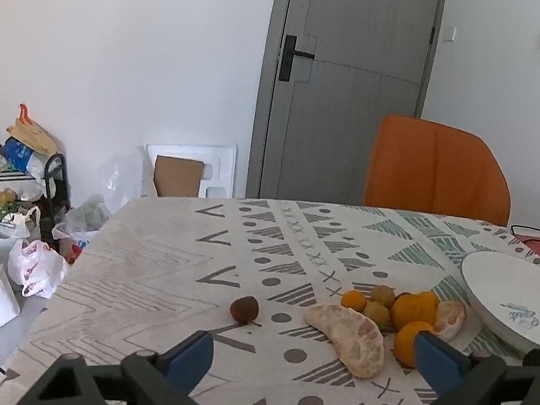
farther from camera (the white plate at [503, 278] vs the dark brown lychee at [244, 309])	The white plate
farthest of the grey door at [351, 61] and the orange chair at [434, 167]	The grey door
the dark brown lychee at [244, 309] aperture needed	2.6 cm
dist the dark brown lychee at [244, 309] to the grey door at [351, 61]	160.2 cm
